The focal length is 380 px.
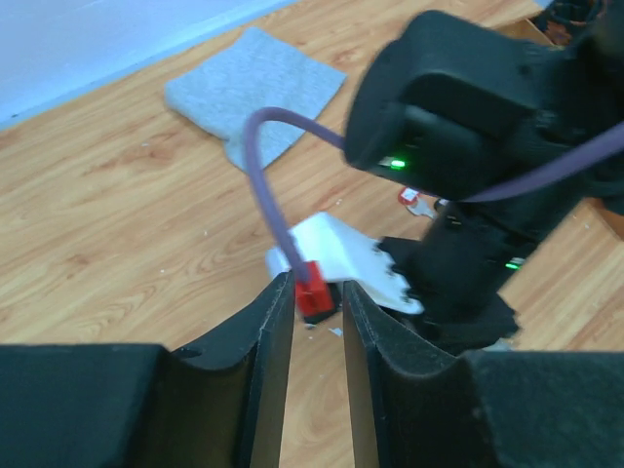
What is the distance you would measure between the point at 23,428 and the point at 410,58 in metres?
0.147

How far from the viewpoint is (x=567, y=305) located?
425 millimetres

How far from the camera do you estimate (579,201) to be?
0.582 ft

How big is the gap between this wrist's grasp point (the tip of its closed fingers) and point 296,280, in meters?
0.023

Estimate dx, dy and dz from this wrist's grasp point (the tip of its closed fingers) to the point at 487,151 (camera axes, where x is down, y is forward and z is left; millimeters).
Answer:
(-54, 7, -71)

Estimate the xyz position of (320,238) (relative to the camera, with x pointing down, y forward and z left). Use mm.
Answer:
(0, 203, -1)

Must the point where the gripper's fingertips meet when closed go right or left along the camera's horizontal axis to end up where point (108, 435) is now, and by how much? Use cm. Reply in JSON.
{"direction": "left", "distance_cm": 1.6}

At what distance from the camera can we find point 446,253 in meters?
0.211

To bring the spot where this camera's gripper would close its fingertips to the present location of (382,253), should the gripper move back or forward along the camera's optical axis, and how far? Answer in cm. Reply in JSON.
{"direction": "forward", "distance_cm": 8.3}

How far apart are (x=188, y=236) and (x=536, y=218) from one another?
14.66 inches

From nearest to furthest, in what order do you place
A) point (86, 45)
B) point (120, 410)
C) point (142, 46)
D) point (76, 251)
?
point (120, 410), point (76, 251), point (86, 45), point (142, 46)

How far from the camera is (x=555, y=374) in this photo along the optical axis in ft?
0.109

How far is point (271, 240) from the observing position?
1.477ft

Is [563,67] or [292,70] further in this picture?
[292,70]

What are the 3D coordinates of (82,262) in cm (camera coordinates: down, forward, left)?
(2.9, 43.2, 27.0)

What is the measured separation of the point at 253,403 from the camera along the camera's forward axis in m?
0.067

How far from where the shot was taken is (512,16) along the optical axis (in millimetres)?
636

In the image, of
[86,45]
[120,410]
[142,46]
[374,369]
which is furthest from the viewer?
[142,46]

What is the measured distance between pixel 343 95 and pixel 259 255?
0.892 ft

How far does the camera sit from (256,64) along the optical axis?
1.794 feet

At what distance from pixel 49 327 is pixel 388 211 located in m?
0.401

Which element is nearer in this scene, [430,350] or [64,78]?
[430,350]

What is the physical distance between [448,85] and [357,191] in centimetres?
34.7

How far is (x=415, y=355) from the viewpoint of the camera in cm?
7.5

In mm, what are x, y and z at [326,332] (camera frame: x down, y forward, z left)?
(102, 407, -9)

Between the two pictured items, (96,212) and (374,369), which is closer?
(374,369)

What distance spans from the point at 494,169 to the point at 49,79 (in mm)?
606
